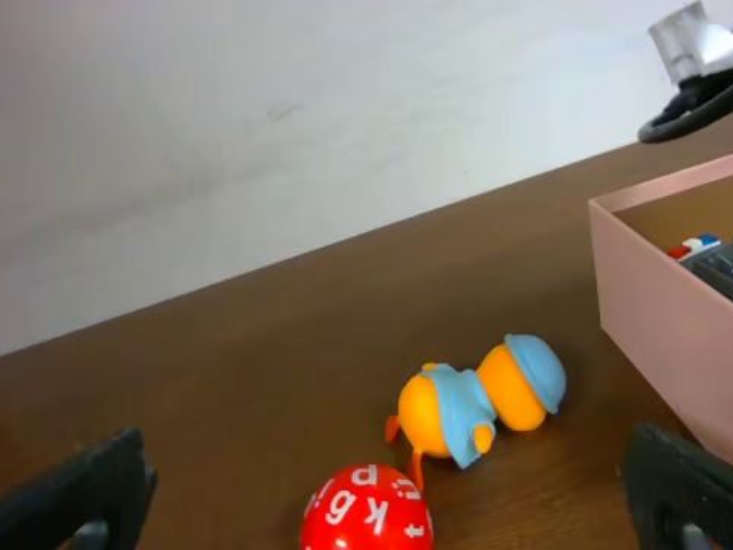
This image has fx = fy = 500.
Depth-wise, which is further back, the point at [631, 138] or the point at [484, 332]? -> the point at [631, 138]
Which would the camera see as farther away: the point at [730, 362] or the point at [547, 115]? -> the point at [547, 115]
The point at [559, 245]: how much farther than the point at [347, 492]? [mm] A rough figure will do. -> 234mm
Checking: how far is the point at [547, 115] from the point at [730, 362]? [mm] A rough figure will do. -> 446mm
Tell me if the point at [478, 97] is beyond 1000mm from the camera. Answer yes or no. -> no
